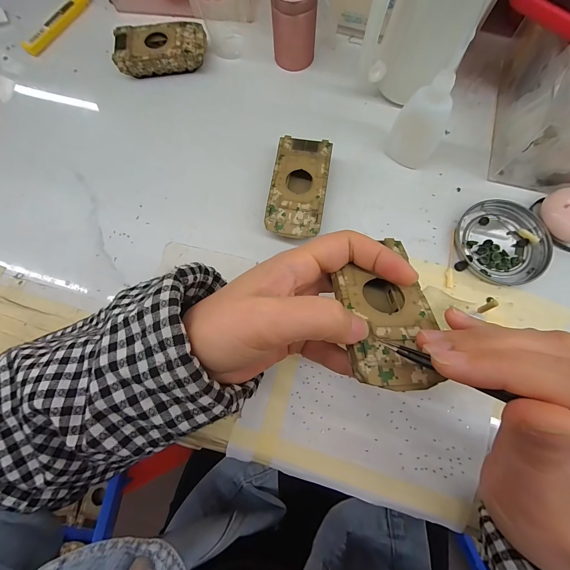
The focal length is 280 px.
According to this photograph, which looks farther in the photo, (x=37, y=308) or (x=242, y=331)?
(x=37, y=308)

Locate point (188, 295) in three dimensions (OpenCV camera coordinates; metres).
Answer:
(-0.059, 0.007, 0.173)

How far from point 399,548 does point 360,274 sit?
37.8 cm

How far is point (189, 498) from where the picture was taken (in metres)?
0.375

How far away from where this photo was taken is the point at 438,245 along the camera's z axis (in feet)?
0.856

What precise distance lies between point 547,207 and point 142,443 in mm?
361

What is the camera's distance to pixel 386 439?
22.2cm

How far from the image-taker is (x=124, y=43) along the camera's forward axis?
300mm

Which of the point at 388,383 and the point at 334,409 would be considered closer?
the point at 388,383

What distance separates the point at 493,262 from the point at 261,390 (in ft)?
0.763

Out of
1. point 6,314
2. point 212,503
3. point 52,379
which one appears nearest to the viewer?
point 52,379

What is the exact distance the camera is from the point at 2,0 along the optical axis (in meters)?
0.353

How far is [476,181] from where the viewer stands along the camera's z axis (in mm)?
277

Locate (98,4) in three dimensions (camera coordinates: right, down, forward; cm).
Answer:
(-23.4, -35.2, 35.5)

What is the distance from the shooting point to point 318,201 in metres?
0.249

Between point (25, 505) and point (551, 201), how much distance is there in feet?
1.518

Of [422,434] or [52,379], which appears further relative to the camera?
[422,434]

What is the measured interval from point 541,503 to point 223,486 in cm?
36.3

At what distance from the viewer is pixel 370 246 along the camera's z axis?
0.528 feet

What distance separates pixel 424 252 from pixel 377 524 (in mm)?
342

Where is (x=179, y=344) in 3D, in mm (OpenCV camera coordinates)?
(-49, 27, 131)

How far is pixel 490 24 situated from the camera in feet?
1.077

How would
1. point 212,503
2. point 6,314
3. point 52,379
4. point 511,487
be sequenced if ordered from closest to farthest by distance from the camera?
point 511,487
point 52,379
point 6,314
point 212,503
